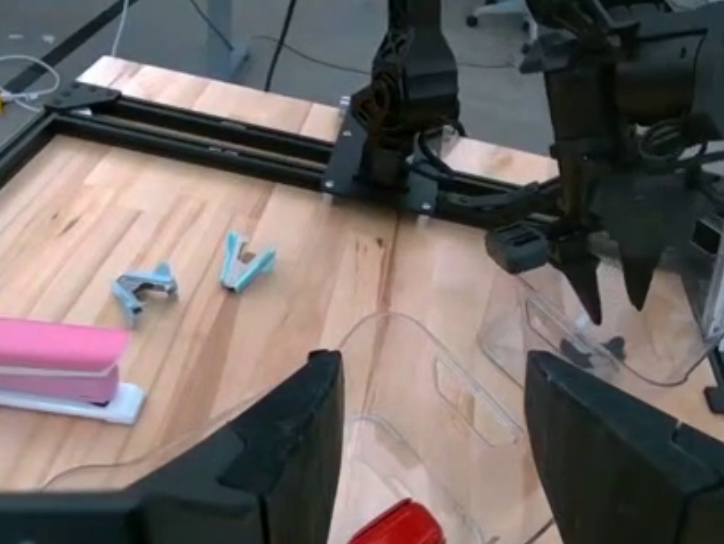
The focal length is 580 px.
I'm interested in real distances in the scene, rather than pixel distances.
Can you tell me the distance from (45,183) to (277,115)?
0.280m

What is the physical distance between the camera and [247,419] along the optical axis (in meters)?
0.077

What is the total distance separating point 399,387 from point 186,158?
35.8cm

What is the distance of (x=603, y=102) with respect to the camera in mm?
367

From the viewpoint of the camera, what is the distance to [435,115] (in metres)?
0.567

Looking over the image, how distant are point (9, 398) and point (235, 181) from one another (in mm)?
315

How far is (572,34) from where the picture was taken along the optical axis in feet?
1.188

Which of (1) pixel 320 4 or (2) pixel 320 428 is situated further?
(1) pixel 320 4

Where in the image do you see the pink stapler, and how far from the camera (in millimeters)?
[6,364], 381 millimeters

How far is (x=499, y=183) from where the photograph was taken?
2.237ft

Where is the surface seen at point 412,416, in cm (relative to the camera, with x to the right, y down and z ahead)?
(4.1, 11.7, 46.7)

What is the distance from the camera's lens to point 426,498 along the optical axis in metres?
0.419

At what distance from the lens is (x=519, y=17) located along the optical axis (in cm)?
349.6

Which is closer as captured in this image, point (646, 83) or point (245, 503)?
point (245, 503)

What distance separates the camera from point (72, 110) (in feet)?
2.149

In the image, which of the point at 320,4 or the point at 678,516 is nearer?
the point at 678,516

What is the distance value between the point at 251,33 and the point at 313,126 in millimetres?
2277

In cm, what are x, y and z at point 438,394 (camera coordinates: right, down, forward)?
(6.5, 10.3, 48.5)
